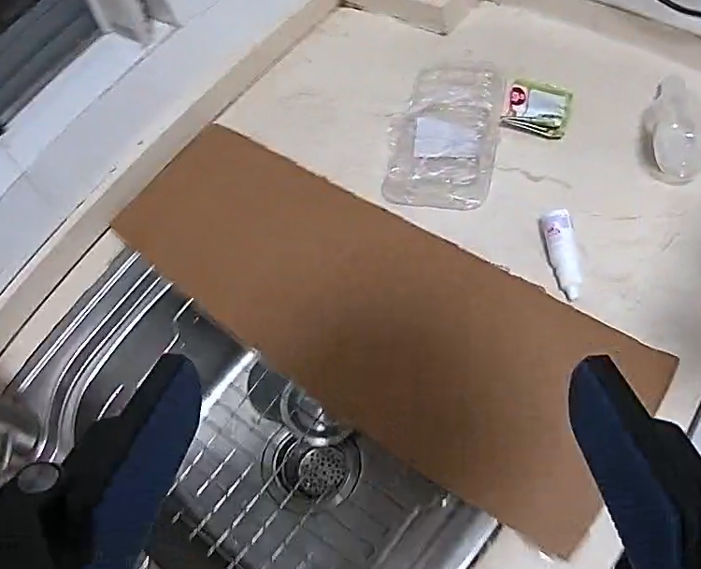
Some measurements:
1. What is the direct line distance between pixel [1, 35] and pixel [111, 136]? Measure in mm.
~176 mm
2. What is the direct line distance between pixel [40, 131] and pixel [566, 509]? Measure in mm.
~561 mm
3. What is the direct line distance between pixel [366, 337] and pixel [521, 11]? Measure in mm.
~430 mm
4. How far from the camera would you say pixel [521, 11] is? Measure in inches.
~23.4 in
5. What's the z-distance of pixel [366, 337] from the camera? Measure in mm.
~438 mm
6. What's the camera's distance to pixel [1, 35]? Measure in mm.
~485 mm
